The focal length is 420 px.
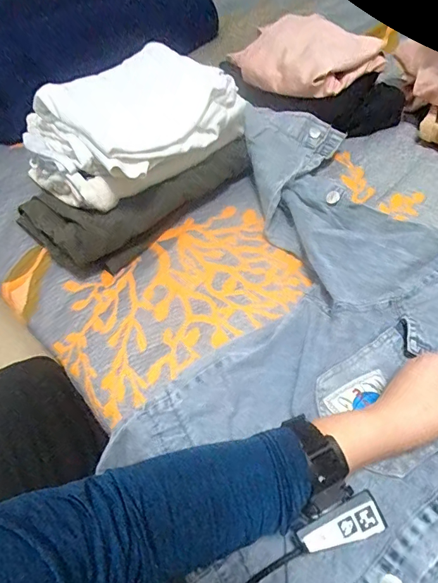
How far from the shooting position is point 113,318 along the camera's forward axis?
1.534ft

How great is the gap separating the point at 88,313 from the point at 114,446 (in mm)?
152

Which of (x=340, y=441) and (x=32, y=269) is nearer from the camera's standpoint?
(x=340, y=441)

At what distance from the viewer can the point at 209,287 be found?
490 millimetres

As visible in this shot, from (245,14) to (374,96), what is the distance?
0.37 m

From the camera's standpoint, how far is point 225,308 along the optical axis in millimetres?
473

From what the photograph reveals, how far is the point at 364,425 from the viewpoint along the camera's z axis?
1.126 feet

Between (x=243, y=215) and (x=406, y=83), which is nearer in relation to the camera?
(x=243, y=215)

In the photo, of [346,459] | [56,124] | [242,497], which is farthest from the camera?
[56,124]

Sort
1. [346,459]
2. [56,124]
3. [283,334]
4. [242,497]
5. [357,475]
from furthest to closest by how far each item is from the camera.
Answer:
[56,124] → [283,334] → [357,475] → [346,459] → [242,497]

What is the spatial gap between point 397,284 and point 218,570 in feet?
1.07

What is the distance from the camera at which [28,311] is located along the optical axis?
525 millimetres

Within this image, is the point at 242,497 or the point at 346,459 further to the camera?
the point at 346,459

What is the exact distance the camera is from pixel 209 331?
1.495 feet

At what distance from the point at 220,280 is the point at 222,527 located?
0.889 ft

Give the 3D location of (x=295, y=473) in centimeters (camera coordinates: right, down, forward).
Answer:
(5.8, 13.9, 31.8)

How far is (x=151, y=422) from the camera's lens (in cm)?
39.7

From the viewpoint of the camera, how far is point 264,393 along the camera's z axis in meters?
0.41

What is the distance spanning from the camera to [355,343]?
0.42 m

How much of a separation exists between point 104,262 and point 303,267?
0.24 metres

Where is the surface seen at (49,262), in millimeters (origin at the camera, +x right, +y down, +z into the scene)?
(-211, -36, 518)

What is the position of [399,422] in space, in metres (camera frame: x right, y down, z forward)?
(0.148, 0.108, 0.342)

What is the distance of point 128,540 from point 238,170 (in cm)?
45.9
